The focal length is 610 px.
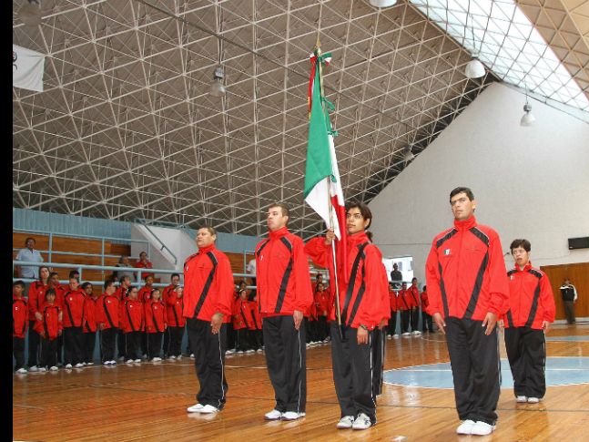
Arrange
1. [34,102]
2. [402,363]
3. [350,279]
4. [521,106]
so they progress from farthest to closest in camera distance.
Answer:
1. [521,106]
2. [34,102]
3. [402,363]
4. [350,279]

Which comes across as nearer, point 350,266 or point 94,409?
point 350,266

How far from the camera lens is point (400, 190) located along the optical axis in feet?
93.0

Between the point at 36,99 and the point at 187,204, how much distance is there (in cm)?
803

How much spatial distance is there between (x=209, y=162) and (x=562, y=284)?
14.5m

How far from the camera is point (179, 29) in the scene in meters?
19.0

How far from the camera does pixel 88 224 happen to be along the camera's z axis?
23081 mm

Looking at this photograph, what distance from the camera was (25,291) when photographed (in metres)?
11.8

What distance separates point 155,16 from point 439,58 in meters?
11.8

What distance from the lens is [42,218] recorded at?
21.9 m

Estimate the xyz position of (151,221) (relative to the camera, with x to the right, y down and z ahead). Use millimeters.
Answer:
(-5862, 38, 25310)

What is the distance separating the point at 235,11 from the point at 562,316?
16305mm

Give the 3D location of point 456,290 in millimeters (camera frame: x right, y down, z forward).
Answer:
(1102, 471, 4155)

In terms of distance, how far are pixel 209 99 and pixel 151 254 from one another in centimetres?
588

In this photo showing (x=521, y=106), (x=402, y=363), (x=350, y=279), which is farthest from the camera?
(x=521, y=106)

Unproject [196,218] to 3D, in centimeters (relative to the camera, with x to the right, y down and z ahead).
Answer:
(-426, -12, 2672)

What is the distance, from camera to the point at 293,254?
5013 mm

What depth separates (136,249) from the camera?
71.1ft

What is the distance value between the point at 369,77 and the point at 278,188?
21.5 feet

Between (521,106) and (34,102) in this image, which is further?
(521,106)

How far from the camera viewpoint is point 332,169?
16.2ft

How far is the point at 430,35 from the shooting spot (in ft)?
76.8

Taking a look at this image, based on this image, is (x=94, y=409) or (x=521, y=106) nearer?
(x=94, y=409)
